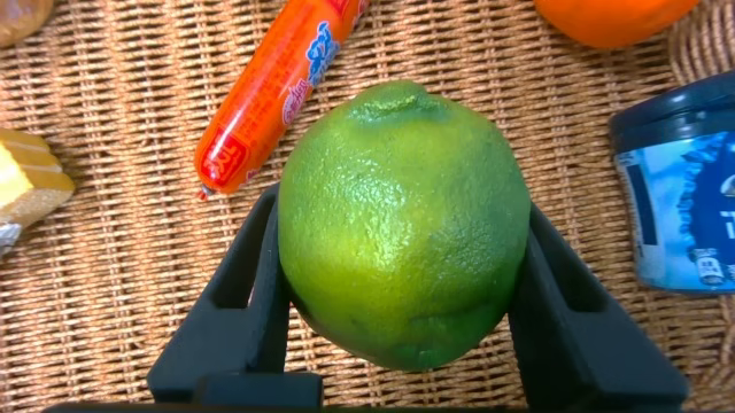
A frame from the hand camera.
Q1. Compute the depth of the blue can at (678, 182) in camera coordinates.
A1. I'd say 15 cm.

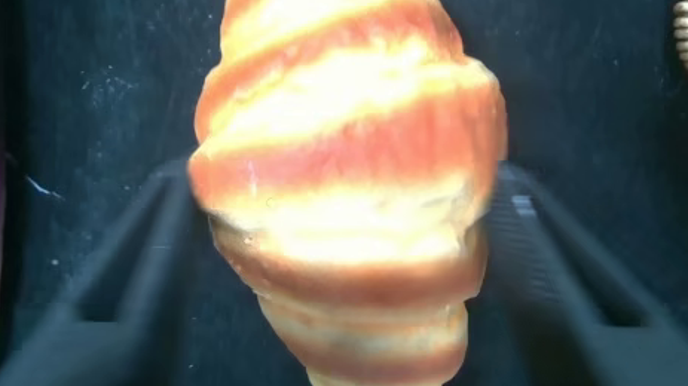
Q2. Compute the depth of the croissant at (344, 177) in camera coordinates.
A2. I'd say 9 cm.

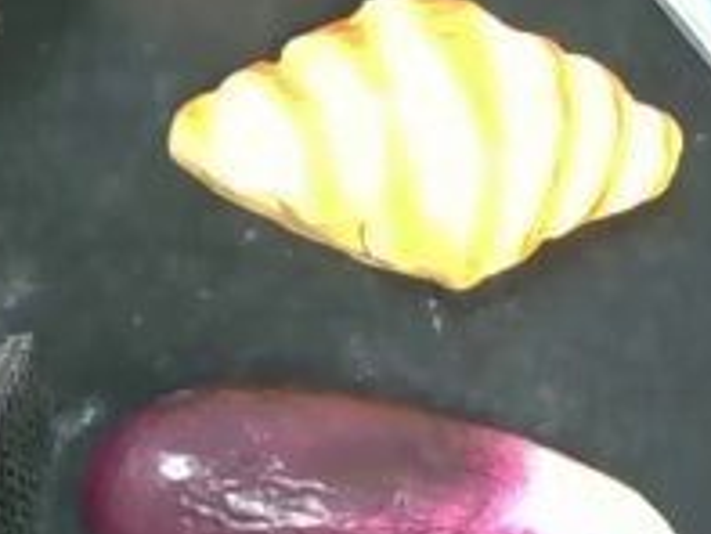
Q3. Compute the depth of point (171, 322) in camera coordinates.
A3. I'd say 29 cm.

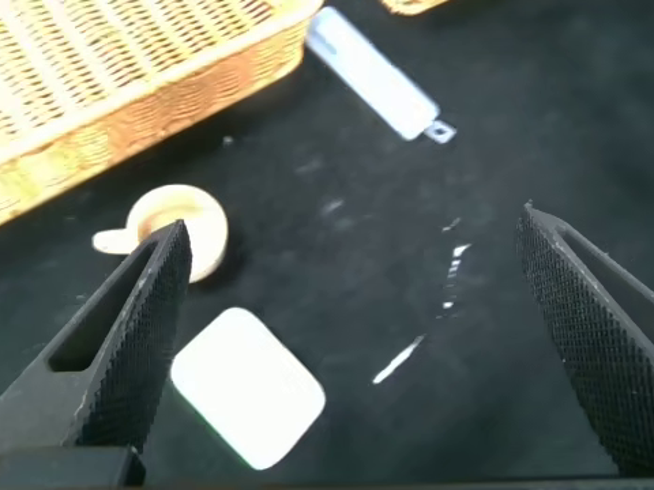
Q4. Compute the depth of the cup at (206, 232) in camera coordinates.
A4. I'd say 27 cm.

